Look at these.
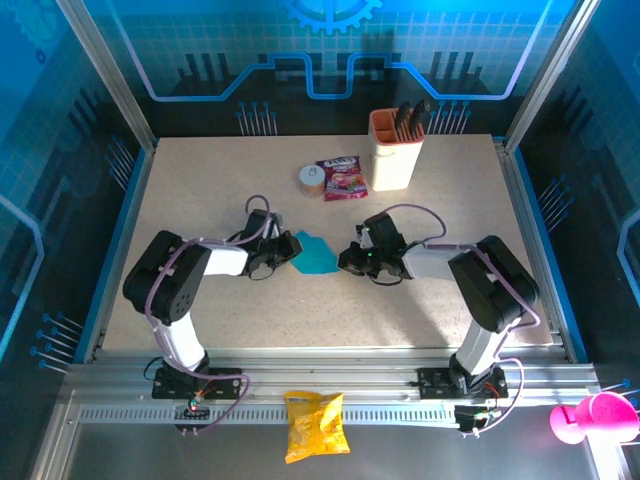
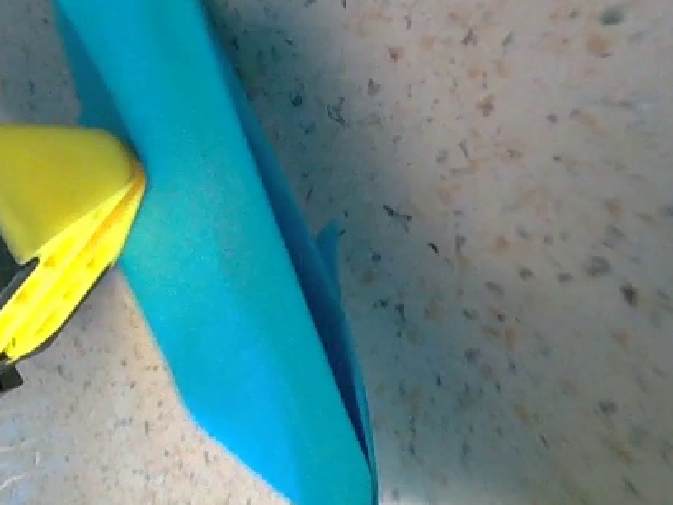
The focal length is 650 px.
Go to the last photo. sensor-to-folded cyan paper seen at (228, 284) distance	0.151 metres.
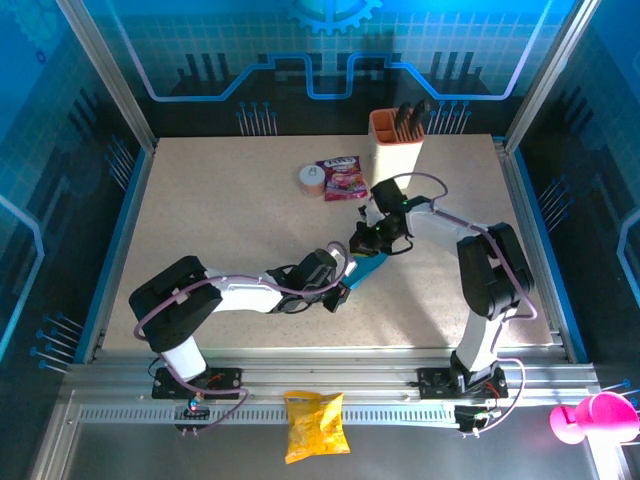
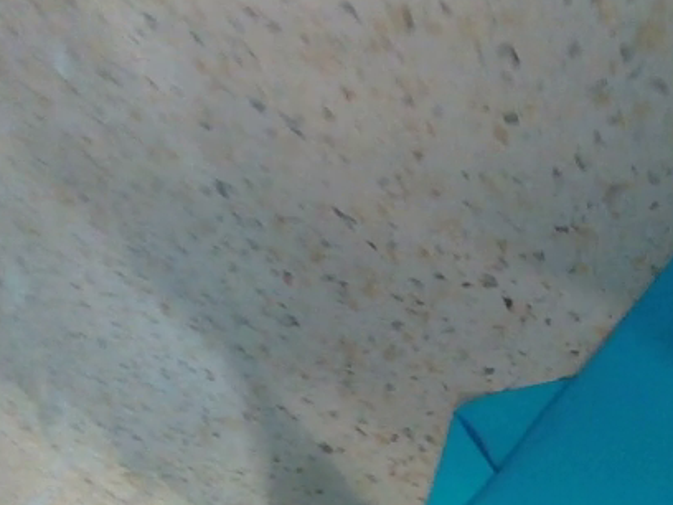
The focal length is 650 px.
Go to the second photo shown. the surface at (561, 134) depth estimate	0.088 metres.
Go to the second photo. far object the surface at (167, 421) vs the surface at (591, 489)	The surface at (167, 421).
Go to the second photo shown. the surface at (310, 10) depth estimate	0.123 metres.
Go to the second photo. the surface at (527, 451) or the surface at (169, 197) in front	The surface at (527, 451).
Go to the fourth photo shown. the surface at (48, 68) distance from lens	0.206 metres.
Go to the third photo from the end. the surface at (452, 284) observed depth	0.105 metres.
